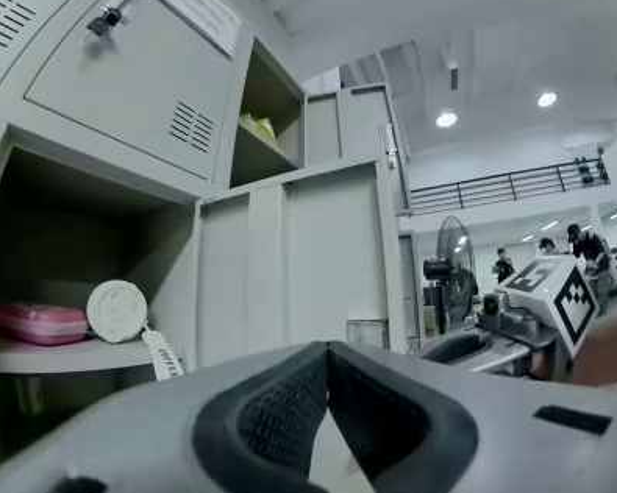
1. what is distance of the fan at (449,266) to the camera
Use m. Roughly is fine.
Maybe 1.48 metres.
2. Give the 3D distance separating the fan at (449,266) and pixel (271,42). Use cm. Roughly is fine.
About 187 centimetres.
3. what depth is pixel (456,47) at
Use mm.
That's 2824 millimetres.
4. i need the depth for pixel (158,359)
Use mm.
Roughly 262 millimetres from the viewpoint.
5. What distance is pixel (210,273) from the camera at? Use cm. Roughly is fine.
Depth: 32 centimetres.
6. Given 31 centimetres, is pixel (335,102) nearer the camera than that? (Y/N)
N
